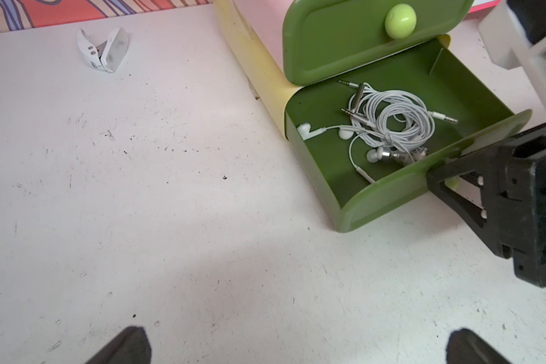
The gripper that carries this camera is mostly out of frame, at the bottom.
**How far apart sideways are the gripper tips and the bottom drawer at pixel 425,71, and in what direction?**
144 mm right.

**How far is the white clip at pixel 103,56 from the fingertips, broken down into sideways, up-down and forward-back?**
231 mm left, 49 mm up, 301 mm forward.

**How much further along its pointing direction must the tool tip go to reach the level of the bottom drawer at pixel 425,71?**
Roughly 306 mm.

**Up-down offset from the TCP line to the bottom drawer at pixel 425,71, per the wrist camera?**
32 mm up.

